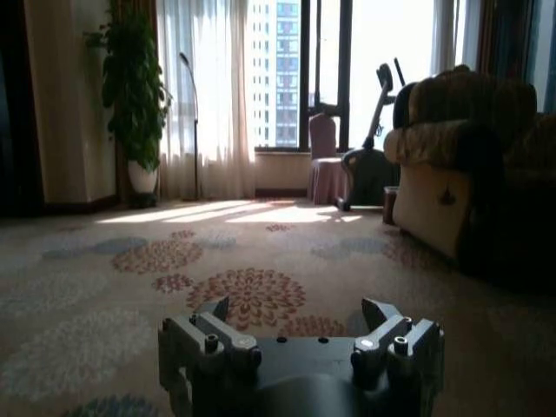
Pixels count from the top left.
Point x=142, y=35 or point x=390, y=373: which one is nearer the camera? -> point x=390, y=373
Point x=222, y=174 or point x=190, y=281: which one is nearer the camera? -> point x=190, y=281
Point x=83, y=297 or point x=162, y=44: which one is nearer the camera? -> point x=83, y=297
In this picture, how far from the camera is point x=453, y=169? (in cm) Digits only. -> 162
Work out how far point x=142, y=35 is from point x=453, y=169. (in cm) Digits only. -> 316
